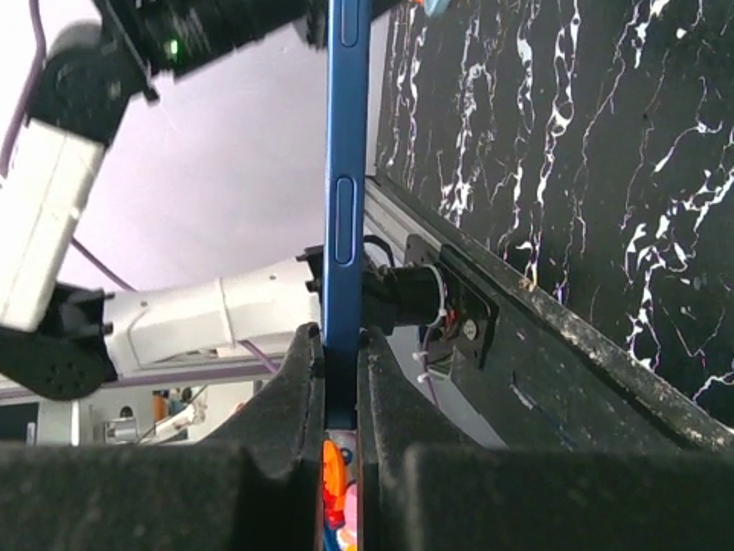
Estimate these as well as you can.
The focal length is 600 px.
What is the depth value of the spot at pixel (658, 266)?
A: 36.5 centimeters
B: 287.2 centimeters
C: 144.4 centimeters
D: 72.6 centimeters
A
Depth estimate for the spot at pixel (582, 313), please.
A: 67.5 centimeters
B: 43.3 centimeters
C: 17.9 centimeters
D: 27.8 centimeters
B
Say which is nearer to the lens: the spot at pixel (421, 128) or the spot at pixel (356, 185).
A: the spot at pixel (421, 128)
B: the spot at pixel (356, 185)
B
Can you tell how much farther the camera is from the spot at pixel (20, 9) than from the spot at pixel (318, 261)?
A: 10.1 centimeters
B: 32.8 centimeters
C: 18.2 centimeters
A
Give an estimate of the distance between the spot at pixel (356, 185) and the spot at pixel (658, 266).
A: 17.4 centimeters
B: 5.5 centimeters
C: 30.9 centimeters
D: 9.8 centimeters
C
